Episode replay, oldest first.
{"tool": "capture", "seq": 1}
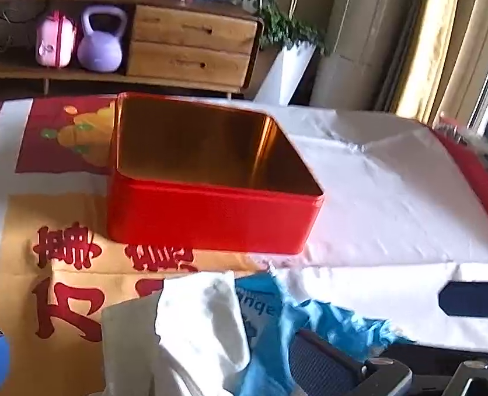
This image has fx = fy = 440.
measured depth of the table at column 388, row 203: 548 mm.
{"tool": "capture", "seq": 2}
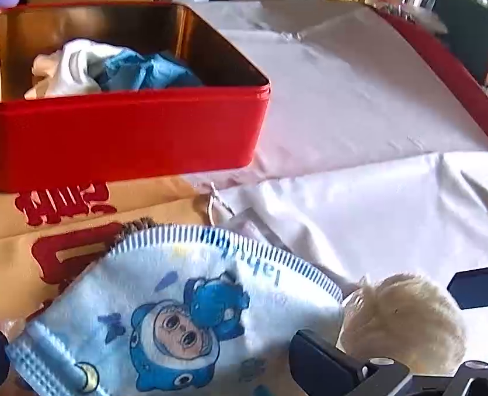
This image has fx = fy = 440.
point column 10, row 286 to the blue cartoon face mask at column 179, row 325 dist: 106 mm.
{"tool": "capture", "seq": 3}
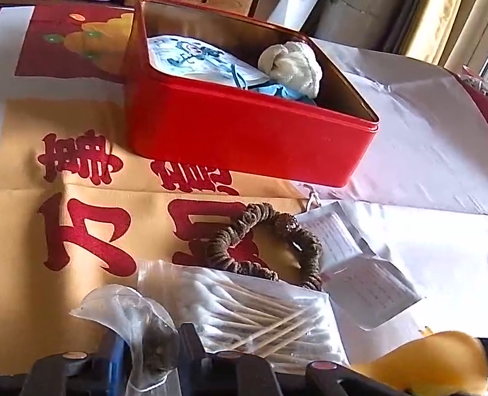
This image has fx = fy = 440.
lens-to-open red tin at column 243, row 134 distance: 294 mm.
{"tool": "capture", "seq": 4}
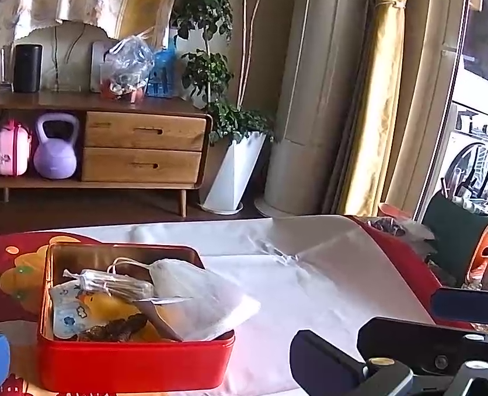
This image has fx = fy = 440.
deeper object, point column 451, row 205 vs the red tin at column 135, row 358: Point column 451, row 205.
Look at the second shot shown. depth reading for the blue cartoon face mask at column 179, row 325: 134 mm.
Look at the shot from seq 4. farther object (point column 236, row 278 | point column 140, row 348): Point column 236, row 278.
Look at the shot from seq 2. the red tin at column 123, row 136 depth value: 247 mm.
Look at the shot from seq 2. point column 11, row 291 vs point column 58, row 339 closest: Point column 58, row 339.
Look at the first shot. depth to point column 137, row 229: 345 mm.
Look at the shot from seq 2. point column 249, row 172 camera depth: 306 mm.
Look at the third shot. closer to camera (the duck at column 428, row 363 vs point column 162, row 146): The duck at column 428, row 363.
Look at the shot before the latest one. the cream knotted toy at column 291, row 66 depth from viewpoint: 372 mm.
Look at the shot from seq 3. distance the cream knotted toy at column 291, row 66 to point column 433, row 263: 202 mm.
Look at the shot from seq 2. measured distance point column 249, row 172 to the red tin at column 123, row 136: 96 mm.
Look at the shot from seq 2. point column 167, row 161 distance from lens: 275 mm.
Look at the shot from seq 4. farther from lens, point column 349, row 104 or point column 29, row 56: Point column 349, row 104.
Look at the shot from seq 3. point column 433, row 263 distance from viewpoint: 321 mm.
